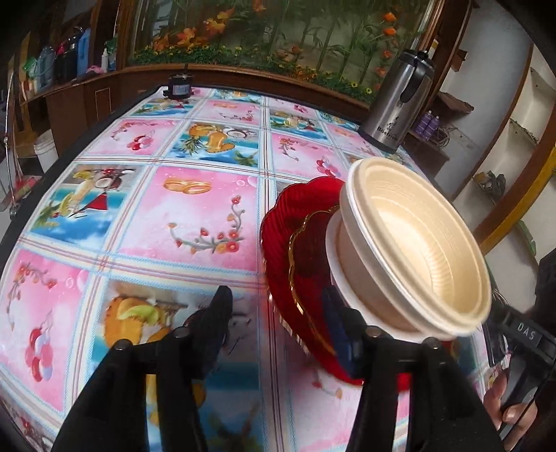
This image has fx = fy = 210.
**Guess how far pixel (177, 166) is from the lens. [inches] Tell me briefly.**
From the viewpoint of this photo, pixel (177, 166) is 9.2 in away.

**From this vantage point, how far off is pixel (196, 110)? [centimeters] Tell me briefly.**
From where the picture was taken, pixel (196, 110) is about 36.1 cm away.

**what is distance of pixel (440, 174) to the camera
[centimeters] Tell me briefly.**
The distance between the lens and pixel (440, 174) is 134.1 cm.

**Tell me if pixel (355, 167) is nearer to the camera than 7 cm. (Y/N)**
N.

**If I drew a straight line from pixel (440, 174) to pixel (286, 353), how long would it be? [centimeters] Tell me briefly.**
Going straight from pixel (440, 174) to pixel (286, 353) covers 189.7 cm.

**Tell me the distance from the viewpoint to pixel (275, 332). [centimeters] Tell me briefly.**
Relative to the camera, pixel (275, 332) sits at a depth of 14.7 cm.

